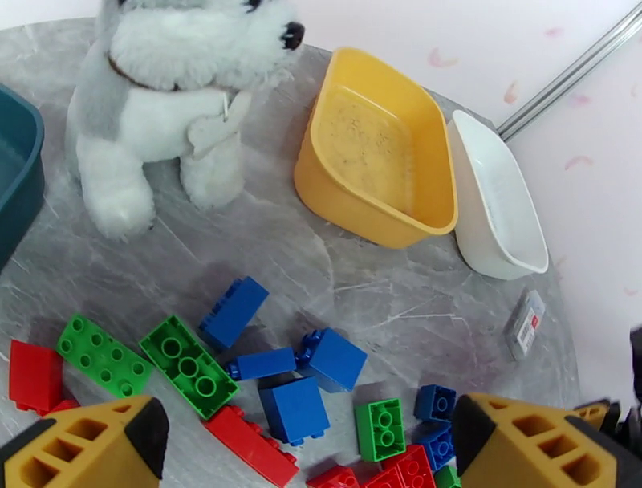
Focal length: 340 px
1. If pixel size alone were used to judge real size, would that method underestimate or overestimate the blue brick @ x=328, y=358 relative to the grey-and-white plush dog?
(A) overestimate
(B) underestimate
B
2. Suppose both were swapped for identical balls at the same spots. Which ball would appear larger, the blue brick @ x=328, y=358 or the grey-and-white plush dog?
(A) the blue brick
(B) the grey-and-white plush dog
B
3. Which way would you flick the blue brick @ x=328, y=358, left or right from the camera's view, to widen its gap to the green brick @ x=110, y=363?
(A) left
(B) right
B
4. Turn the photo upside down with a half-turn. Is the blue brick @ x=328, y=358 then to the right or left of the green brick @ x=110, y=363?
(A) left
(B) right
A
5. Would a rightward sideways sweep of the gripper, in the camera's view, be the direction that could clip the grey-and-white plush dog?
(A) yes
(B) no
B
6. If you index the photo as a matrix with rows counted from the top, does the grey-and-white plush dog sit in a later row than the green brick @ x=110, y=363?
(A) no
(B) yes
A
